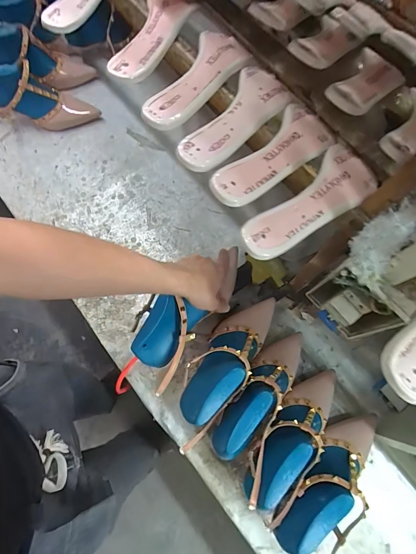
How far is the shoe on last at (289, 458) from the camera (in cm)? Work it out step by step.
Edge pixels: (333, 371), (251, 509)
Real size ≈ 26.3 cm
Apparent size = √((333 − 251)² + (509 − 371)²) = 161 px
Focal length ≈ 310 px
Distance = focal length × real size / apparent size = 310 × 26.3 / 161 = 50.6 cm
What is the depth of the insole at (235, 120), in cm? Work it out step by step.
Edge pixels: (275, 77), (186, 167)
Real size ≈ 15.6 cm
Apparent size = √((275 − 186)² + (167 − 77)²) = 127 px
Distance = focal length × real size / apparent size = 310 × 15.6 / 127 = 38.1 cm
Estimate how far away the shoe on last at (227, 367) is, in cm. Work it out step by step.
Edge pixels: (272, 298), (182, 453)
Real size ≈ 30.4 cm
Apparent size = √((272 − 182)² + (453 − 298)²) = 179 px
Distance = focal length × real size / apparent size = 310 × 30.4 / 179 = 52.6 cm
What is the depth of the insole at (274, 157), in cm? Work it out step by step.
Edge pixels: (221, 203), (318, 117)
Real size ≈ 15.4 cm
Apparent size = √((318 − 221)² + (203 − 117)²) = 130 px
Distance = focal length × real size / apparent size = 310 × 15.4 / 130 = 36.7 cm
